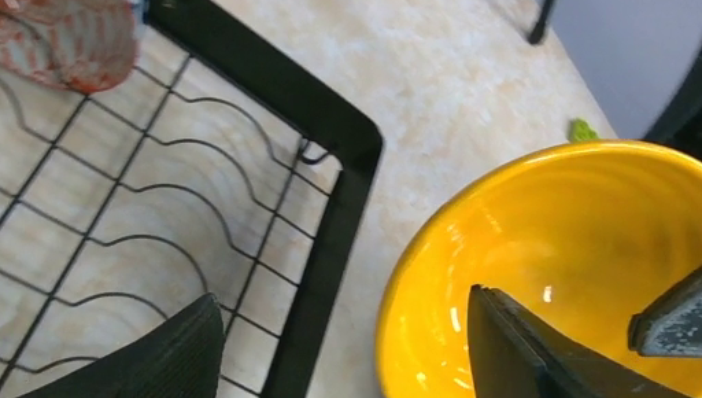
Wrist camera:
Estimate depth: the spot at pixel column 158, row 184. Answer in a sentence. Answer: The camera is separated from the spot at pixel column 158, row 184 by 13.3 in.
Estimate the distance from the camera to the spot at pixel column 284, row 179. Answer in a sentence. Answer: The depth at the spot at pixel column 284, row 179 is 15.7 in.
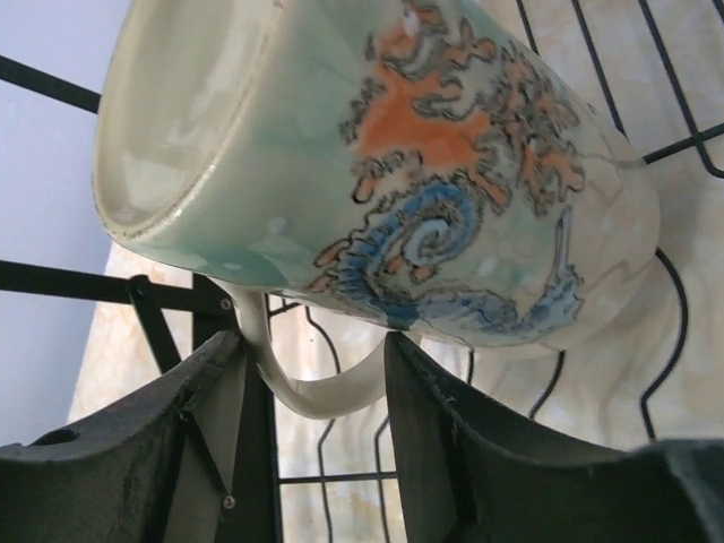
Estimate depth: the spot at pixel column 321, row 170. Answer in a sentence. Answer: The camera is separated from the spot at pixel column 321, row 170 by 3.2 in.
Estimate the distance from the camera to the spot at pixel column 609, row 147. Answer in a sentence. Answer: The depth at the spot at pixel column 609, row 147 is 5.5 in.
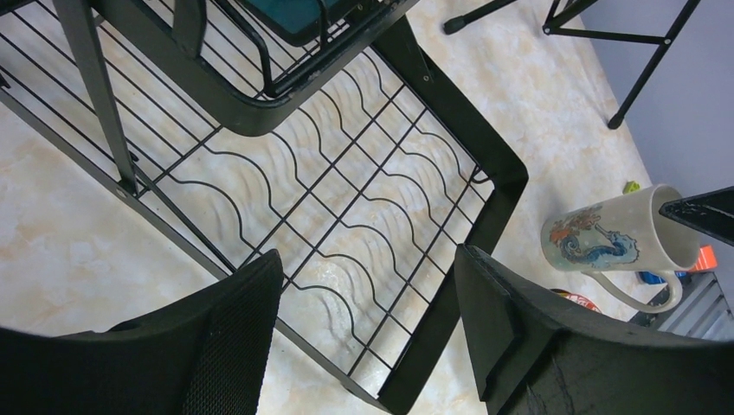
Estimate depth: the spot at pixel column 331, row 234. Answer in a sentence. Answer: The camera is separated from the spot at pixel column 331, row 234 by 14.0 in.
Estimate the distance from the camera to the spot at pixel column 679, row 38. Answer in a sentence. Answer: The depth at the spot at pixel column 679, row 38 is 24.5 in.
